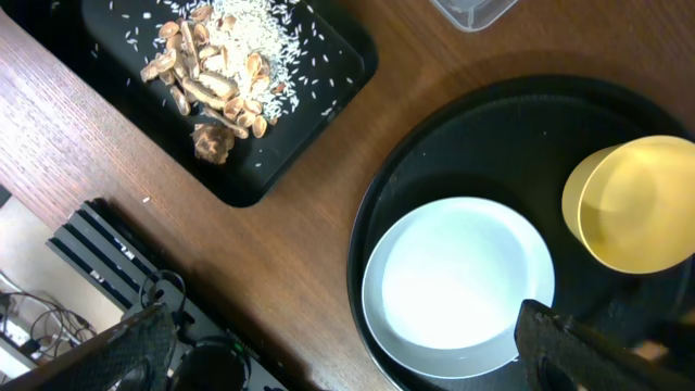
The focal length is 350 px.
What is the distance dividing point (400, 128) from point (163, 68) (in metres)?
0.225

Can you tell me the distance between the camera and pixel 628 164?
0.336 meters

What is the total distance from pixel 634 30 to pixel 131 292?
1.773 feet

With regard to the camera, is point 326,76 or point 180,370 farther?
point 326,76

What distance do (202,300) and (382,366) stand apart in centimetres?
19.2

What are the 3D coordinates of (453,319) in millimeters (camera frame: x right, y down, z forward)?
(109, 128, 366)

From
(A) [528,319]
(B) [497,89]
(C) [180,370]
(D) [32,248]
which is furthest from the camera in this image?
(D) [32,248]

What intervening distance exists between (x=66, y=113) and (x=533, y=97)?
443 millimetres

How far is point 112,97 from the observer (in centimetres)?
32.1

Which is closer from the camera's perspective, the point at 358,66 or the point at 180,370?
the point at 180,370

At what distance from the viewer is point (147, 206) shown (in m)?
0.348

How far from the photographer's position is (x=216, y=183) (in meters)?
0.340

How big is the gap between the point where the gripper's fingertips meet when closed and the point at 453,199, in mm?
258

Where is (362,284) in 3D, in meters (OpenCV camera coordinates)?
(0.013, 0.086, 0.348)

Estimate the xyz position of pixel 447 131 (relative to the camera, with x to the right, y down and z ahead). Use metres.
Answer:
(0.094, -0.061, 0.335)

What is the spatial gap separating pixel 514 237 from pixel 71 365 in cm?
35.5

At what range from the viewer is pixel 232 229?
0.353 m

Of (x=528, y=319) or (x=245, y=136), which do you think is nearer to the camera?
(x=528, y=319)

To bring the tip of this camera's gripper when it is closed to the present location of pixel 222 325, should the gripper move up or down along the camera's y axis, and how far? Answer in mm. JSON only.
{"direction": "down", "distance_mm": 92}

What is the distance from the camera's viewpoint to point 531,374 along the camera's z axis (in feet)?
0.291

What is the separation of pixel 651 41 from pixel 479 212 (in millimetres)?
222

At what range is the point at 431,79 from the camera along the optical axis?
0.329m

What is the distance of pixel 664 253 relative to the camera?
322 mm

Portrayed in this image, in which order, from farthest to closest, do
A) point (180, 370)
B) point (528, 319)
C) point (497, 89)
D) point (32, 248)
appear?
1. point (32, 248)
2. point (497, 89)
3. point (180, 370)
4. point (528, 319)

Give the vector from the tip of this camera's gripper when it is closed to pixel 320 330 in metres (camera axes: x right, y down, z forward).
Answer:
(-0.028, 0.107, 0.275)

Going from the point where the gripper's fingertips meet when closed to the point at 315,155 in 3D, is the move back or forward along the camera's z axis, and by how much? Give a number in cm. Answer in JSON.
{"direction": "forward", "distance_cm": 24.6}

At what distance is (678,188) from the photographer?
0.323 meters
